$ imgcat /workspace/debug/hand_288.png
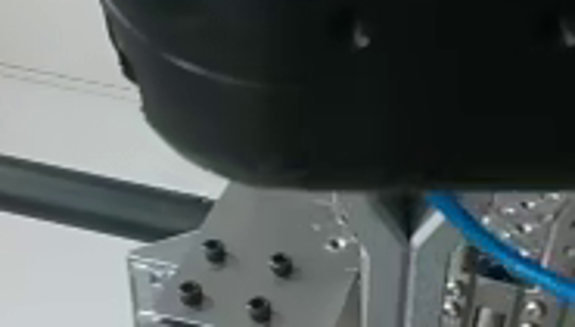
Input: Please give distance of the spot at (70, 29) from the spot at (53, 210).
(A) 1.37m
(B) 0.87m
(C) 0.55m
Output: A
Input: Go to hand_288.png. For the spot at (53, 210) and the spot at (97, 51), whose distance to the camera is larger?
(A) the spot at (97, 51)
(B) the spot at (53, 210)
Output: A
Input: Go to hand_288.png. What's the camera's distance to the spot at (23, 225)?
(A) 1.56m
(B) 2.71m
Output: A
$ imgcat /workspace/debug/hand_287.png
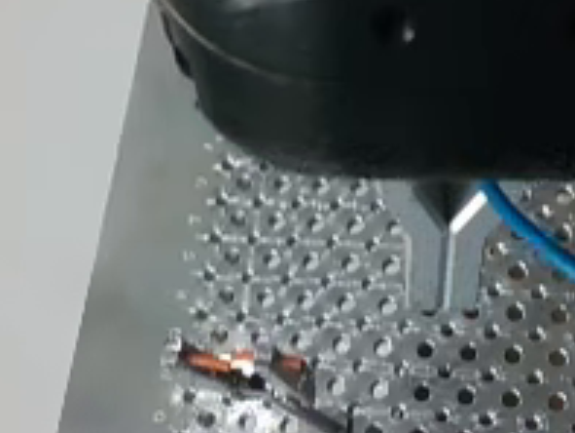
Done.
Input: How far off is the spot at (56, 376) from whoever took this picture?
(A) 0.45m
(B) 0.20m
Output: A
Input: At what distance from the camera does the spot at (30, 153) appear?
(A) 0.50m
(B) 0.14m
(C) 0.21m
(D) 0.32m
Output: A
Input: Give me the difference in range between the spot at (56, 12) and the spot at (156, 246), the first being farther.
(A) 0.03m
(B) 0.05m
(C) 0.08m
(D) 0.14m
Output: C
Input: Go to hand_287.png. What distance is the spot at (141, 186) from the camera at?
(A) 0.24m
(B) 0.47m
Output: B
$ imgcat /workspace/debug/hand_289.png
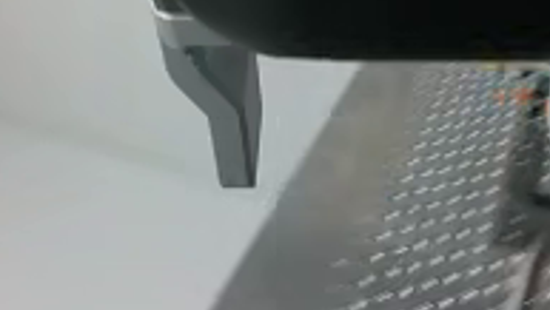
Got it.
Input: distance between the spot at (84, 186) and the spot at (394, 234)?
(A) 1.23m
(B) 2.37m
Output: A
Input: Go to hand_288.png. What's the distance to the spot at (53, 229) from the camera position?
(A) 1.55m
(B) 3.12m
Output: A
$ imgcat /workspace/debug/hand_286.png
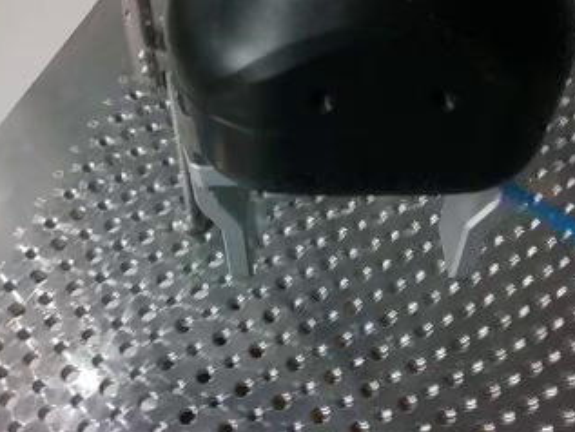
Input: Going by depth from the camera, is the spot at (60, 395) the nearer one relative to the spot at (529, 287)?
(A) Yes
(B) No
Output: A
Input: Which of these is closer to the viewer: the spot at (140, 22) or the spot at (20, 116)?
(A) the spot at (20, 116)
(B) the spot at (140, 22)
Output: B
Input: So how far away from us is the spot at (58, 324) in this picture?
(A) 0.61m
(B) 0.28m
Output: B
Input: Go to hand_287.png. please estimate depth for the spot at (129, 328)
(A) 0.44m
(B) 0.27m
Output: A
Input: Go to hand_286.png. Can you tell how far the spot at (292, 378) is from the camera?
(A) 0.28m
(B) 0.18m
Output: A
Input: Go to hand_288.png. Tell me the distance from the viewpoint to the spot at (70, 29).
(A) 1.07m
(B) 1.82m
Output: B
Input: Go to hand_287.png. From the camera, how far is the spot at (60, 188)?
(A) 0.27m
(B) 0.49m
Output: B
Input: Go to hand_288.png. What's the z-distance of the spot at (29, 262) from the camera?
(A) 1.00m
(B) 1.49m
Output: B
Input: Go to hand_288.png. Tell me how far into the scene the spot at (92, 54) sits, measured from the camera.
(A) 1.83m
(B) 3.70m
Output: A
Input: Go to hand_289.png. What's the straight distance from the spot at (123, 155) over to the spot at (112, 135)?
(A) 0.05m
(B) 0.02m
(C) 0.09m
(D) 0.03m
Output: A
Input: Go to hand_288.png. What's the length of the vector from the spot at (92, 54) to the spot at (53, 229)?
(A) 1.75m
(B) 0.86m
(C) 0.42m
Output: C
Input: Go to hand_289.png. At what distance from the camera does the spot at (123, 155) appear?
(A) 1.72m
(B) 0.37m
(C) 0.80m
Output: A
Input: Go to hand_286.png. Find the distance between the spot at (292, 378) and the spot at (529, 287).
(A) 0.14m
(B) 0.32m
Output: A
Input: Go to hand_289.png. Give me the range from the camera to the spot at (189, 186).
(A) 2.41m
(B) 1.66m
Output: B
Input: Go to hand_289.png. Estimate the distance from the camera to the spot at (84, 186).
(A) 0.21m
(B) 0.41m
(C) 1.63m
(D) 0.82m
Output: C
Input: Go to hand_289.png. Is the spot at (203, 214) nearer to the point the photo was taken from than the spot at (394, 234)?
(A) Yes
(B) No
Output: B
